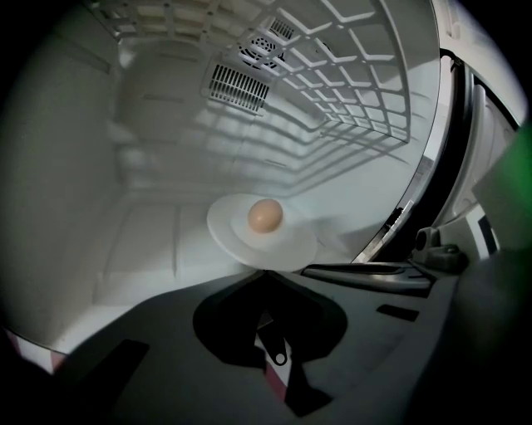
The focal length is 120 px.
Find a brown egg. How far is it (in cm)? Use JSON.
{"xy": [264, 217], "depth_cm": 13.9}
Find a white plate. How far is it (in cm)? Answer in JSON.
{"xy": [279, 245], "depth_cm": 14.2}
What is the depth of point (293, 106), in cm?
18.4
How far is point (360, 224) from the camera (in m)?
0.176
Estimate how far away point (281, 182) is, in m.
0.273
